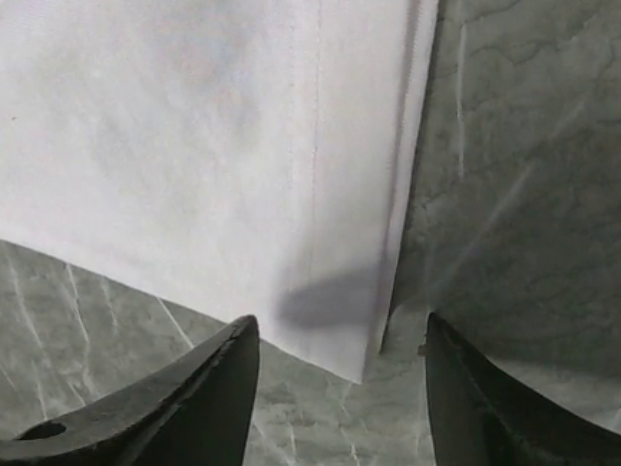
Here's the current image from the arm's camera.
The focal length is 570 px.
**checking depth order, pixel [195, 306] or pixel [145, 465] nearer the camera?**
Going with pixel [145, 465].

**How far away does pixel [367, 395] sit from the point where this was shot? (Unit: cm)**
Looks like 16.9 cm.

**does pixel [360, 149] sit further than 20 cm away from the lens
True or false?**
False

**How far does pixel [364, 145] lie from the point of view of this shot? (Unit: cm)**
The camera is 12.8 cm from pixel [364, 145].

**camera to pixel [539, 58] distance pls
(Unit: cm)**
Its depth is about 10.3 cm.

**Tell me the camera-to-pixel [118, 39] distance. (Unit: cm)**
Approximately 14.2 cm.

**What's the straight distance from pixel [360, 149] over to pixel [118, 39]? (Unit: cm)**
About 6.5 cm, straight-line.

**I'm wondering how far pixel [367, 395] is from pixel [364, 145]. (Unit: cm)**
About 8.1 cm.

